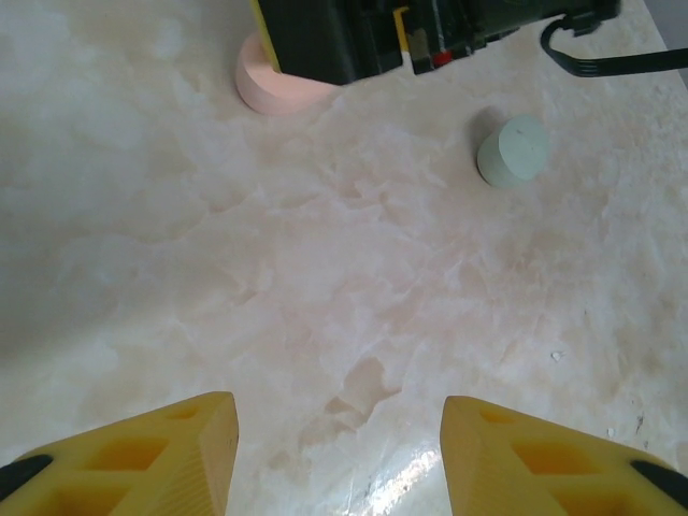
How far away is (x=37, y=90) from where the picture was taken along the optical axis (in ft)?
0.59

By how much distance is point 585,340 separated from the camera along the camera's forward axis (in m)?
0.31

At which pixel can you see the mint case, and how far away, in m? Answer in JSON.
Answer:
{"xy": [514, 149], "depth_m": 0.283}

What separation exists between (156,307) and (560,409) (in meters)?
0.26

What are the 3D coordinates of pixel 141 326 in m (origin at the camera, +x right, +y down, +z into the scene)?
(-0.082, 0.027, 0.177)

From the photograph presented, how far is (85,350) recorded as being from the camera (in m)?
0.17

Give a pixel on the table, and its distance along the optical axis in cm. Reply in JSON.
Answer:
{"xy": [323, 281], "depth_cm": 22.2}

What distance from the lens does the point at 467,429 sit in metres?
0.08

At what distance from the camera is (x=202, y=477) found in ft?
0.24

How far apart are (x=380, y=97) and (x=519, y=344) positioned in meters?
0.19

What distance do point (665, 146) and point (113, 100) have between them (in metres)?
0.53

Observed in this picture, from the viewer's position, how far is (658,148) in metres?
0.44

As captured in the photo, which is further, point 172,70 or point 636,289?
point 636,289

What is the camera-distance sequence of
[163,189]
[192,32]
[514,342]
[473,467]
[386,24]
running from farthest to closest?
[514,342], [192,32], [163,189], [386,24], [473,467]

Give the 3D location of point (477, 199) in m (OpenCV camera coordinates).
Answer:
(0.098, -0.043, 0.293)

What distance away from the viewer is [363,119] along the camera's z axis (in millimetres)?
261

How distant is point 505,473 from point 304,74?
0.514ft

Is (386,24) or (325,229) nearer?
(386,24)

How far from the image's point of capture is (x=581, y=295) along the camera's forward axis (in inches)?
12.71
